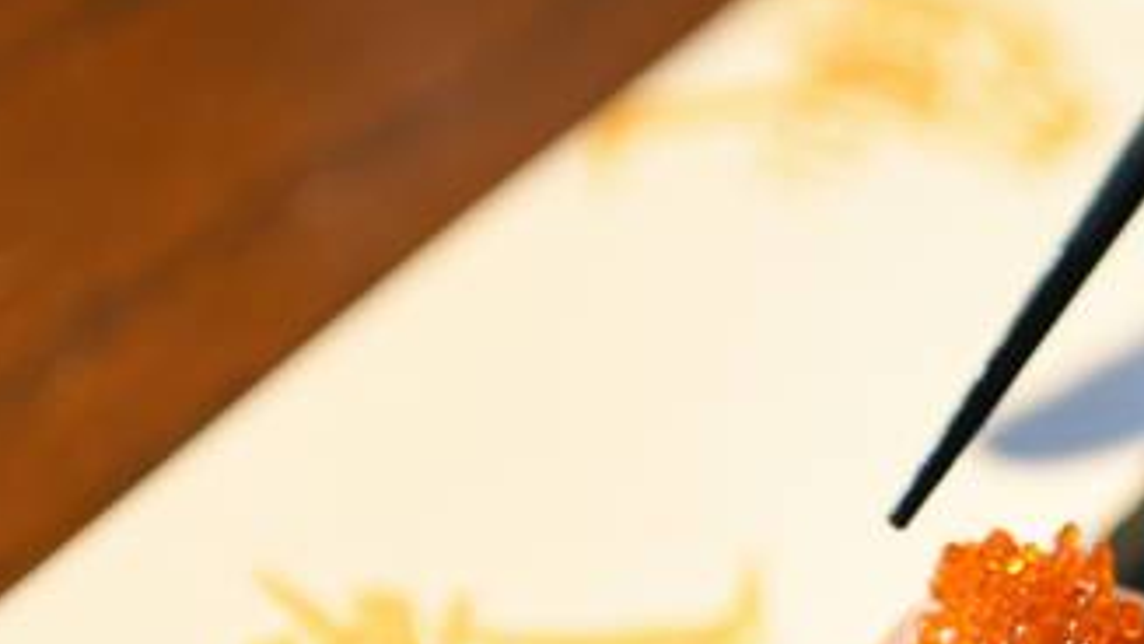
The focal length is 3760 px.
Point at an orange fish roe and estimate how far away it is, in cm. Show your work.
Position in the image: (1026, 628)
Edges: (921, 621), (1142, 635)
Apparent span = √((1142 - 921)² + (635 - 621)²) = 221 px
Real span ≈ 1.8 cm
Depth = focal length × real span / apparent span = 3760 × 1.8 / 221 = 30.6 cm
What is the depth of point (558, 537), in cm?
38.2
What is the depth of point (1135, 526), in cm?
37.5
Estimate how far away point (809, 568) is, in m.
0.38
